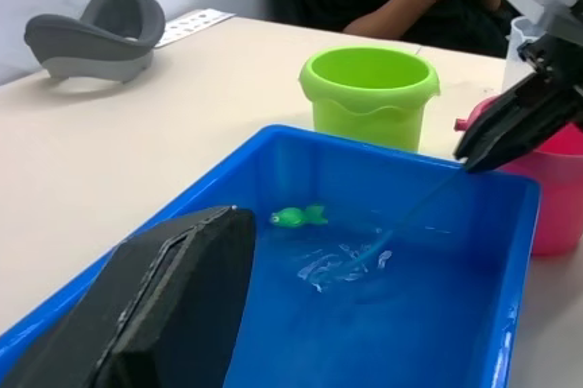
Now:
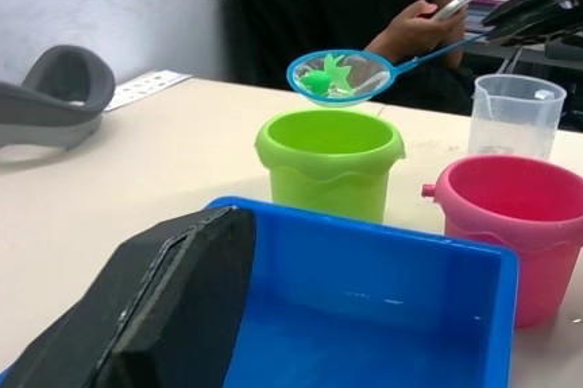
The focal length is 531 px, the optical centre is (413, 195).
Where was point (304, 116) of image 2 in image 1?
[345, 53]
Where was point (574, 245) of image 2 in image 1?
out of view
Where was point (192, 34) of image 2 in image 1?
out of view
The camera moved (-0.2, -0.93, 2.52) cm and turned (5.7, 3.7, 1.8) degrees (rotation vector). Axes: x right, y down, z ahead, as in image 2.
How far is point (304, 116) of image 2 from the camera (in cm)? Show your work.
Match in image 1: (345, 53)
Lens distortion: small
Without the rotation = (345, 53) rotated by (-5.7, -3.7, -1.8) degrees = (308, 110)
Parallax in y = 110 - 116 = -6 px, too small to triangulate
Depth by eye ≈ 42.5 cm
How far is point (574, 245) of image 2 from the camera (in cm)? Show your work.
Match in image 1: out of view, so can't triangulate
Depth by eye ≈ 30.9 cm
